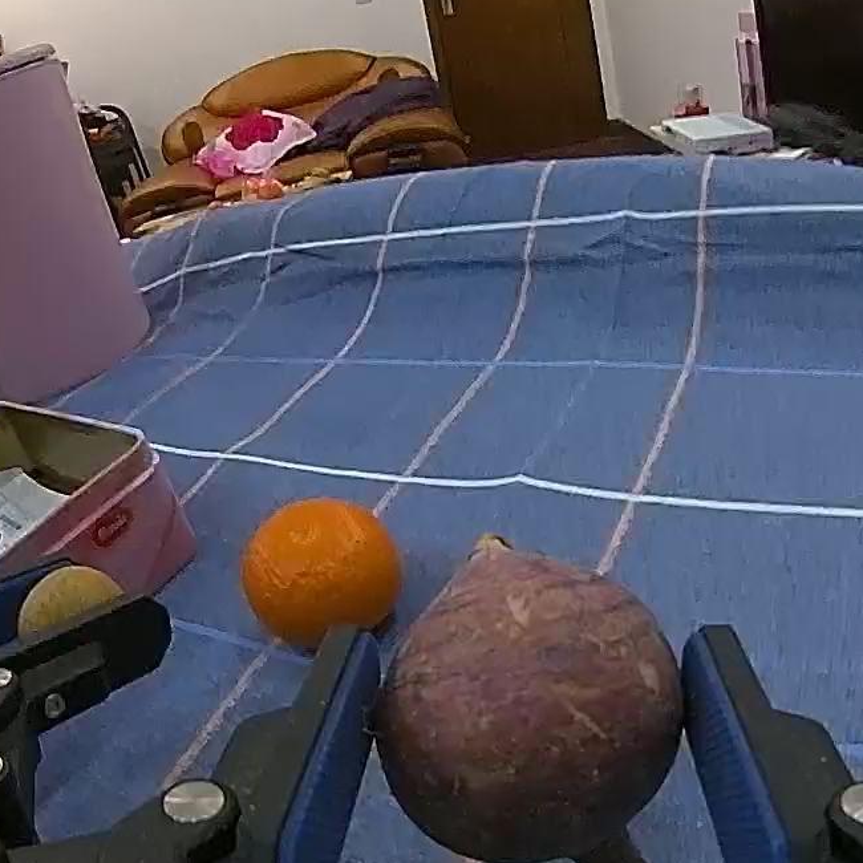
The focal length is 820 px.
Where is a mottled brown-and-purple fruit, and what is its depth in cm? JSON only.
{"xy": [533, 709], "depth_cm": 9.8}
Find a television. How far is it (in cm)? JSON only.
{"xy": [850, 43], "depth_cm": 152.9}
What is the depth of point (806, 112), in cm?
182.9
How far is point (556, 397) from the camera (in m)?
0.338
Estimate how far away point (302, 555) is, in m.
0.220
